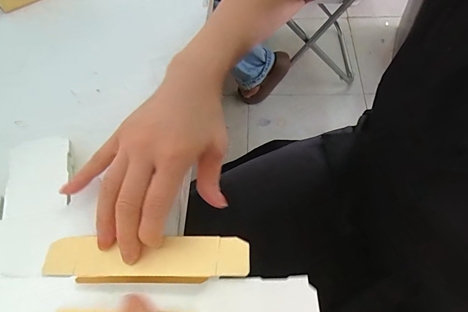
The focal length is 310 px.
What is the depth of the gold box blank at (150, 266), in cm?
24.6
